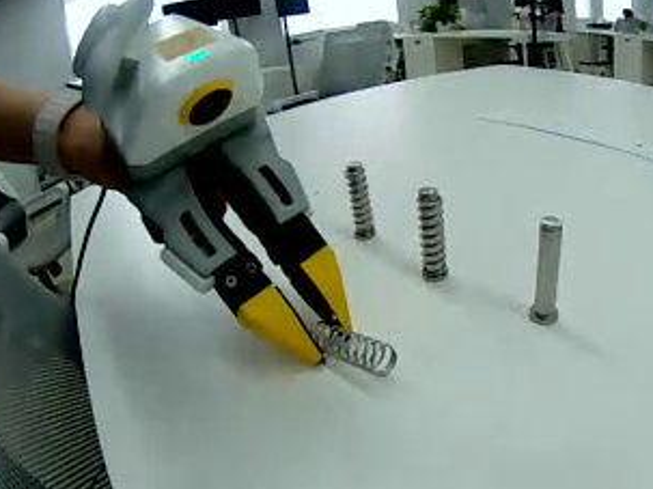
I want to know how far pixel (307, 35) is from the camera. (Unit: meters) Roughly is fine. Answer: Approx. 4.73 meters
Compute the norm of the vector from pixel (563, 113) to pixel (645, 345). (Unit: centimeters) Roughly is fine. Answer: Approx. 55 centimeters
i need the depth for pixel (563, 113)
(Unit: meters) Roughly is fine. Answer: Approx. 0.63 meters
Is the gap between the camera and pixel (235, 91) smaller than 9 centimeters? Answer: No
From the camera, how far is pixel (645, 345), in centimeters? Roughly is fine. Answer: Approx. 19 centimeters
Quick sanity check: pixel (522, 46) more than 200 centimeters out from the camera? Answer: Yes
